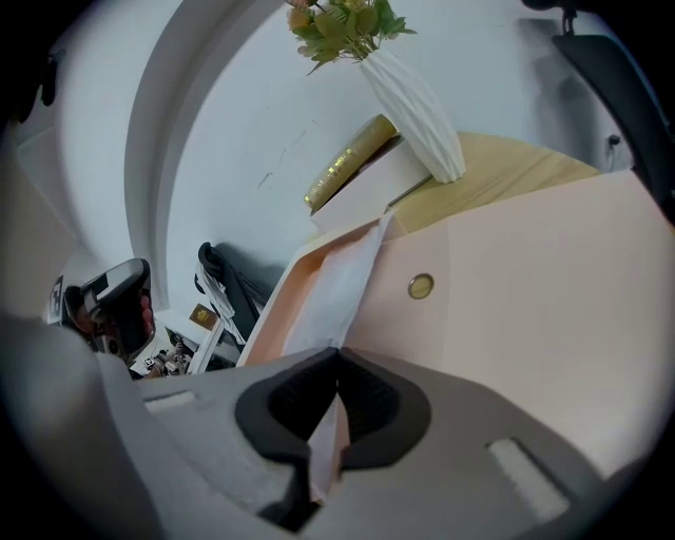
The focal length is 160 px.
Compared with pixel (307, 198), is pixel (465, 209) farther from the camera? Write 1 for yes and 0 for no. 0
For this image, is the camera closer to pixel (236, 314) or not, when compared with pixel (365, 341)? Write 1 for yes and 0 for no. 0
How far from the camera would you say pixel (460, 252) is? 5.4 inches
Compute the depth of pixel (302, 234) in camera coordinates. 23.9 inches
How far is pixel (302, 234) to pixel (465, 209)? 21.2 inches
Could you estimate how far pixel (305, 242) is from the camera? 24.8 inches
